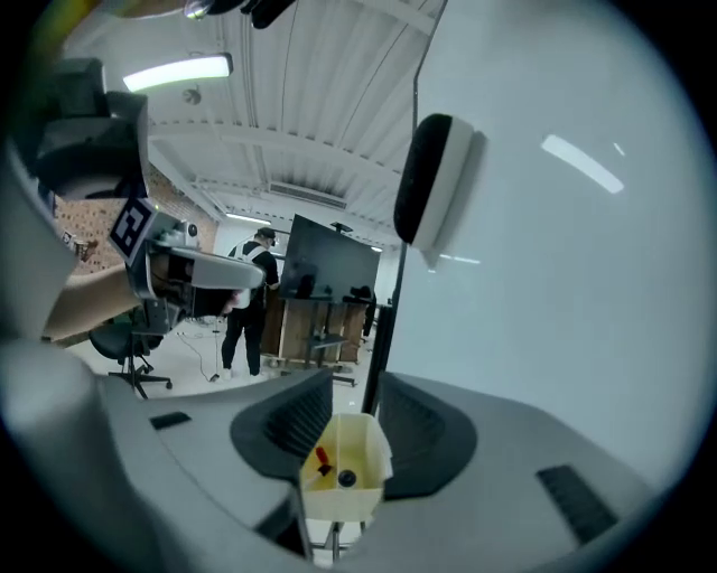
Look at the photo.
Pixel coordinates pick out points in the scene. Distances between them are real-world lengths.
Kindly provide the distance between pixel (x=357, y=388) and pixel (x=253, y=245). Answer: 1.97 metres
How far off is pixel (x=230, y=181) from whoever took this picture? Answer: 2.71 metres
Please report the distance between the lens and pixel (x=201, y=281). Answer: 0.13 metres
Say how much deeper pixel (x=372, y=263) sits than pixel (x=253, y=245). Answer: 0.63 metres
